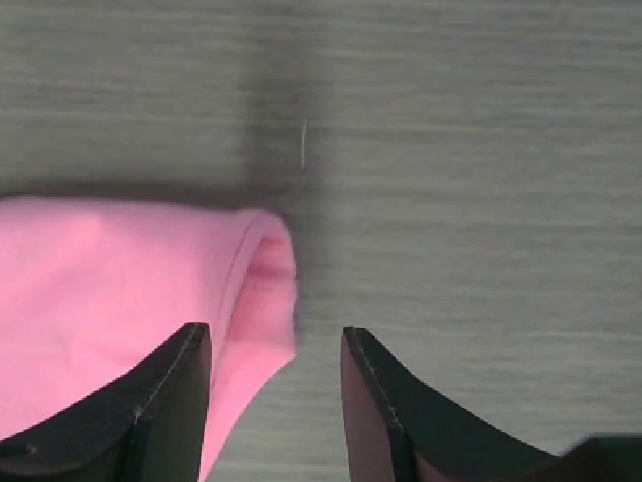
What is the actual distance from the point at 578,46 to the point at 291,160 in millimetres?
100

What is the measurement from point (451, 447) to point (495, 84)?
6.36 inches

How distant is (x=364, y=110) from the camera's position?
0.697 feet

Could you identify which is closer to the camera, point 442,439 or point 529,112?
point 442,439

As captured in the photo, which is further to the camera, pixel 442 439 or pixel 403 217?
pixel 403 217

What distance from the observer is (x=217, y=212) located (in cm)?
21.1

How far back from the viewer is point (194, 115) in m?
0.210

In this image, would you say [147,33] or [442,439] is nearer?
[442,439]

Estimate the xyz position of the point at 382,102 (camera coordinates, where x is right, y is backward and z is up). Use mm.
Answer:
(20, -212, 46)

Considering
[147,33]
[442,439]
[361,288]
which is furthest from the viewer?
[361,288]

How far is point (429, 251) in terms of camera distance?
0.731 feet

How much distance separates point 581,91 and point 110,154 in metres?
0.158

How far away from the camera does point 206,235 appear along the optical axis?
20.7 centimetres

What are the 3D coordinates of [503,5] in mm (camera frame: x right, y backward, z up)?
(58, -209, 75)

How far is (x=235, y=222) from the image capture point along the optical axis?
20.8cm

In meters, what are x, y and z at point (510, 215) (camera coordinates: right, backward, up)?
(0.065, -0.222, 0.008)

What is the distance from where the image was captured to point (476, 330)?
229 millimetres

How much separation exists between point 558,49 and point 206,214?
127 millimetres

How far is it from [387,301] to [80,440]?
15.9cm

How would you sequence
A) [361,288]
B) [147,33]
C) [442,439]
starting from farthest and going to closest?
1. [361,288]
2. [147,33]
3. [442,439]

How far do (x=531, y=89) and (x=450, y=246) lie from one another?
58 mm

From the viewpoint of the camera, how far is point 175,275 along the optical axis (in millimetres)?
210

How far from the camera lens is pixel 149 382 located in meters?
0.101
